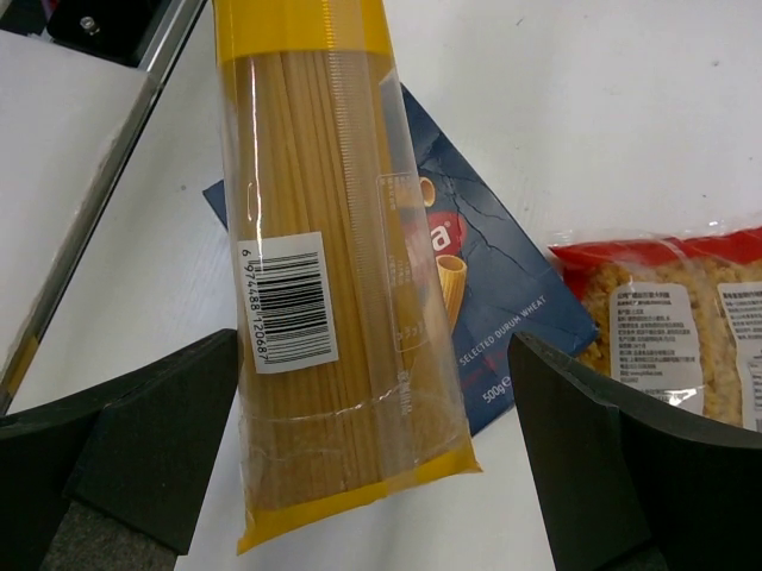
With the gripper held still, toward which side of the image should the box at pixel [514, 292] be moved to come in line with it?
Left.
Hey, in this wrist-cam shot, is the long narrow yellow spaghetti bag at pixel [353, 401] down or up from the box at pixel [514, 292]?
Down.
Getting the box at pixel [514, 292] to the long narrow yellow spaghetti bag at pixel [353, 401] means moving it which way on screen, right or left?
Left.
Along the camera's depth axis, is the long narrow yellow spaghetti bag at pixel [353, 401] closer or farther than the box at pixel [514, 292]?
Closer.
